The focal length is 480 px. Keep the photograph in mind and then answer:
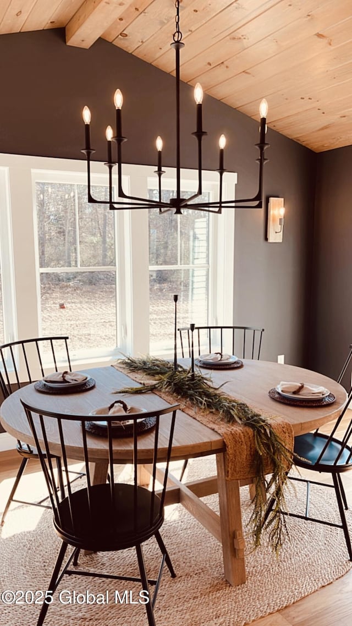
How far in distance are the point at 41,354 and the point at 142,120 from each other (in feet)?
6.24

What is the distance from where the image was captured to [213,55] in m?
3.22

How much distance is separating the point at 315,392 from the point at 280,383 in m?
0.19

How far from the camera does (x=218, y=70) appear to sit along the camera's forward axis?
134 inches

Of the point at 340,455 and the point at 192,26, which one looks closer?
the point at 340,455

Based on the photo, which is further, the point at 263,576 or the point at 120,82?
the point at 120,82

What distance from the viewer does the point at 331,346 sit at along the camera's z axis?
4.43m

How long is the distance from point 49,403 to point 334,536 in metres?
1.59

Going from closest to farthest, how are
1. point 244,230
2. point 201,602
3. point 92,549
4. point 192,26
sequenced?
point 92,549
point 201,602
point 192,26
point 244,230

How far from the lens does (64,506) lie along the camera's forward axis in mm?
1840

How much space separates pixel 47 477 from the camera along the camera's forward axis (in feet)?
5.69

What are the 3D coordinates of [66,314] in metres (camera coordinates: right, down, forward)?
(-0.82, 0.01, 3.61)

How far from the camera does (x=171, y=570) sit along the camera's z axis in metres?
2.15

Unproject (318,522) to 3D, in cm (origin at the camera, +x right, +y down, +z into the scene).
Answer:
(70, 103, 236)

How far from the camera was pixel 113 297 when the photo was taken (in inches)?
148

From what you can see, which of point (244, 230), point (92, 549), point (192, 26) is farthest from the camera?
point (244, 230)

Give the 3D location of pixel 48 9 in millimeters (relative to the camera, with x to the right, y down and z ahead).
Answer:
(-764, -1815, 2859)

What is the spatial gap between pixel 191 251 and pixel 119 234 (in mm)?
689

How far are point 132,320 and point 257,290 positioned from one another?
1.23 meters

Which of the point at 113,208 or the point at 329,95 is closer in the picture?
the point at 113,208

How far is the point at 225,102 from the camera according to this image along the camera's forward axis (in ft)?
12.7

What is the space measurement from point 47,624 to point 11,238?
2.29 m

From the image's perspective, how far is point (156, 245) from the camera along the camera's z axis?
3.86m
